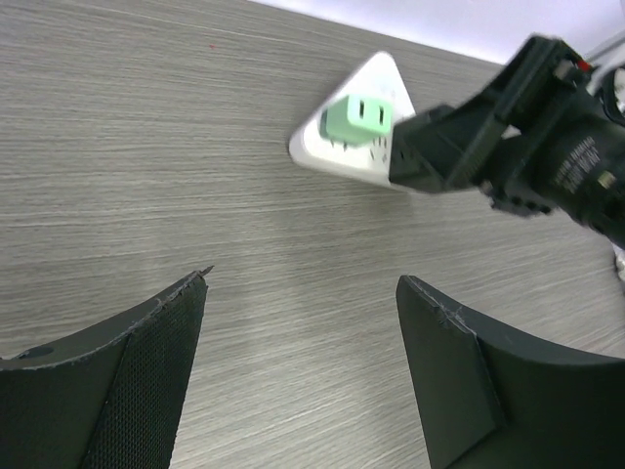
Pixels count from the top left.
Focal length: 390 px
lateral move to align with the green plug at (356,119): Right: 1.4 in.
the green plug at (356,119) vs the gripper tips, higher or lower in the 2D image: Higher.
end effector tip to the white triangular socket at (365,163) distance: 8.1 in.
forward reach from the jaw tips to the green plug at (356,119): 6.4 in.
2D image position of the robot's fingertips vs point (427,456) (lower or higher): Higher.
